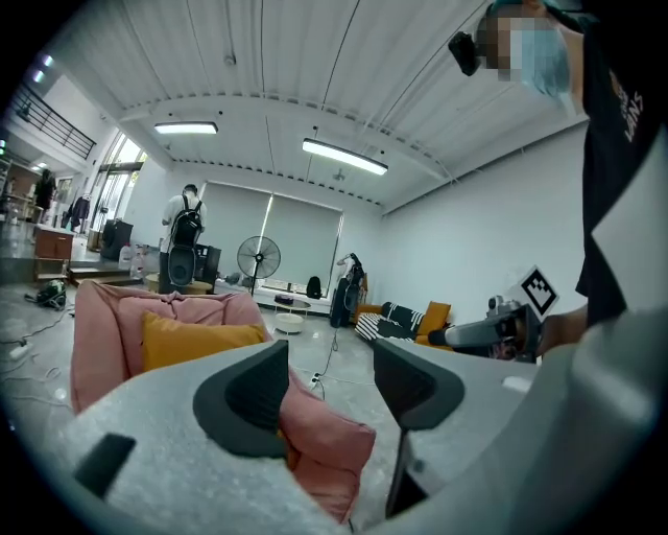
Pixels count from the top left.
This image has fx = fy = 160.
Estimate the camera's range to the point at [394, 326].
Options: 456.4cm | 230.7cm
230.7cm

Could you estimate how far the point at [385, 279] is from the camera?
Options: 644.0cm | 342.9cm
342.9cm

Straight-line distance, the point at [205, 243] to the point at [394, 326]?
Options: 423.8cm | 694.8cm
423.8cm

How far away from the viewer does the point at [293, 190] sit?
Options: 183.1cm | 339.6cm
339.6cm

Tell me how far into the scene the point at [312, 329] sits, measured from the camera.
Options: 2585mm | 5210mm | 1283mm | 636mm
2585mm

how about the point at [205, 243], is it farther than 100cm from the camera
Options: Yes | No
Yes

